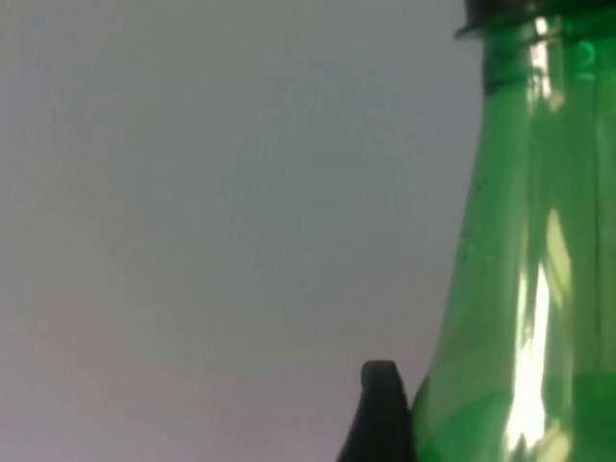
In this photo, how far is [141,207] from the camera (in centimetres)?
21.1

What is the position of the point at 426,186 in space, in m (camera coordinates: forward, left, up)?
(0.248, -0.048, 0.023)

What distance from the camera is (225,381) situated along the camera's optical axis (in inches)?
9.77

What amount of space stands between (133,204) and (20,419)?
9.4 centimetres

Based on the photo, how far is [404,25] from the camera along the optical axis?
0.22 m

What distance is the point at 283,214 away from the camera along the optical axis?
230mm

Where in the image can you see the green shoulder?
(539,289)

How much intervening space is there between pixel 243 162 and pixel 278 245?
0.122ft

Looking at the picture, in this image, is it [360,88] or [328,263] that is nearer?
[360,88]

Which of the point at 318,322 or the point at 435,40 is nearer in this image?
the point at 435,40

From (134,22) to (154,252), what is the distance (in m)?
0.08

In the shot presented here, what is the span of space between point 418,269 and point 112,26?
6.09 inches

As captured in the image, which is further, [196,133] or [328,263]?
[328,263]

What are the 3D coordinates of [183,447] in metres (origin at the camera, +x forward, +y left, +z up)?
(0.252, 0.055, -0.087)

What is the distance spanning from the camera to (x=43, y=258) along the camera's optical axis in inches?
8.14

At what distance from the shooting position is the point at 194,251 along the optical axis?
0.733 ft

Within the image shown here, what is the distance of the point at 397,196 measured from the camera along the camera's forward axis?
0.24 metres

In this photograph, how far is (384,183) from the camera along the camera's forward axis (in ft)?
0.79
